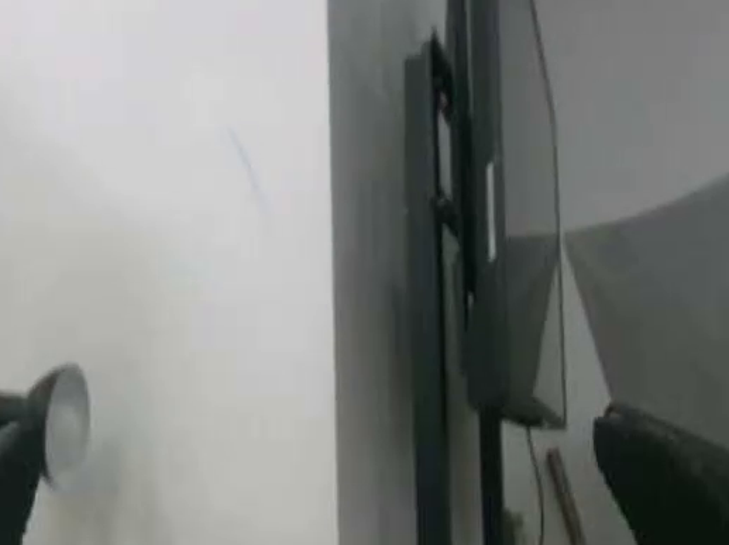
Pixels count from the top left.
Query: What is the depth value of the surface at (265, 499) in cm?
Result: ~85.6 centimeters
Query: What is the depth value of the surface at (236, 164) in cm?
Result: ~89.7 centimeters
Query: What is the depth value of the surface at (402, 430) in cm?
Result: ~103.6 centimeters
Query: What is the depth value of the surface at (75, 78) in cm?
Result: ~98.7 centimeters
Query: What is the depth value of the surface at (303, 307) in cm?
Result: ~85.3 centimeters
